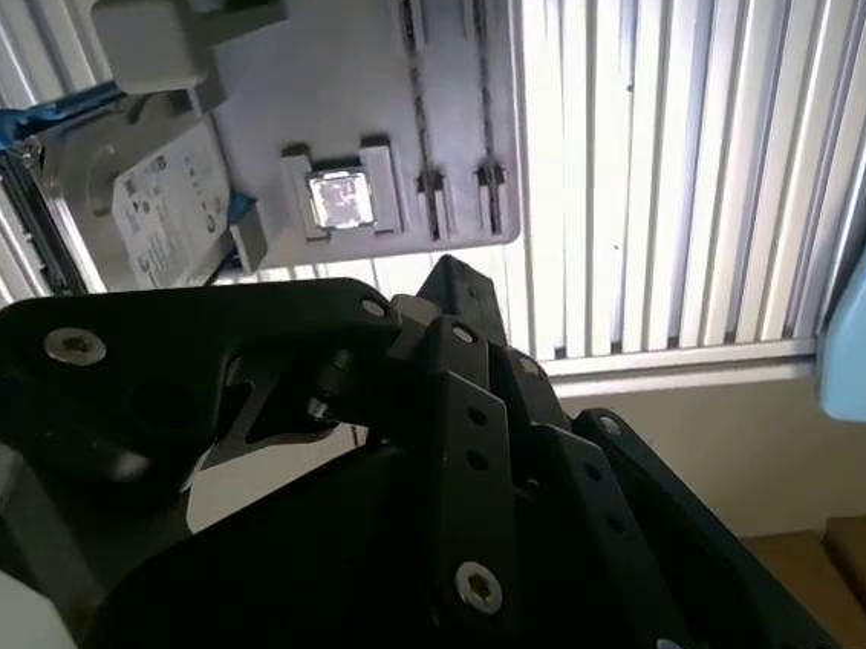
Assuming the axes x right, y up, z backward, what is the location of the square silver processor chip in millimetres relative to the camera? Answer: -58, 69, -354
